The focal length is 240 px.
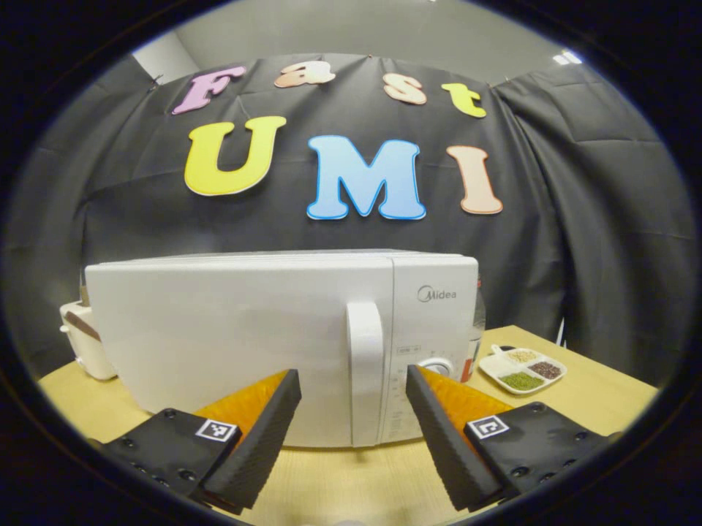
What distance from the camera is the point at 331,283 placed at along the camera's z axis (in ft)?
0.558

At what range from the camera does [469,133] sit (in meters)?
0.732

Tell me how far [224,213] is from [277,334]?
54.9cm

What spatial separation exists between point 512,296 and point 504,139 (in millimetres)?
781

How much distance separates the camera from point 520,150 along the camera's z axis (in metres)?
0.716

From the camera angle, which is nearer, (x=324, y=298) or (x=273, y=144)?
(x=324, y=298)

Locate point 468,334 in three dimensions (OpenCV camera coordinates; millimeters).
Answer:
(105, 72, 182)

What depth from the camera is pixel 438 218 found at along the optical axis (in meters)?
0.687

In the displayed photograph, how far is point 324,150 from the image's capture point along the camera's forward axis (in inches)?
25.14

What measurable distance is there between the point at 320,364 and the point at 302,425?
9.8 centimetres

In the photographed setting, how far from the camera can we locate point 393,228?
2.170 ft

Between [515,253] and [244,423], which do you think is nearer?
[244,423]

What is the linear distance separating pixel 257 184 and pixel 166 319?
54.9cm

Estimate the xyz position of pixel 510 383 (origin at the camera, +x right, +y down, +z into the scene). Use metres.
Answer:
(0.280, 0.239, 0.288)

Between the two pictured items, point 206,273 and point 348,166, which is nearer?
point 206,273

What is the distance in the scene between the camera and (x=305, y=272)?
0.551 ft

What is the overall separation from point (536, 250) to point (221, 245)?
3.418ft

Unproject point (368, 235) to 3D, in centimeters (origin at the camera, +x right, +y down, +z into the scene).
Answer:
(5.0, -8.7, 64.8)

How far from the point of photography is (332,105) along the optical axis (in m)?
0.664

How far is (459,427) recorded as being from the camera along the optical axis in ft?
0.222

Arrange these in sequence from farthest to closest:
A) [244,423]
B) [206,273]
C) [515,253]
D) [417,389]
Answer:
1. [515,253]
2. [206,273]
3. [417,389]
4. [244,423]

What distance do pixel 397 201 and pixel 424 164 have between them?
206 millimetres

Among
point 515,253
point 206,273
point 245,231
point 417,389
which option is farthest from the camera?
point 515,253
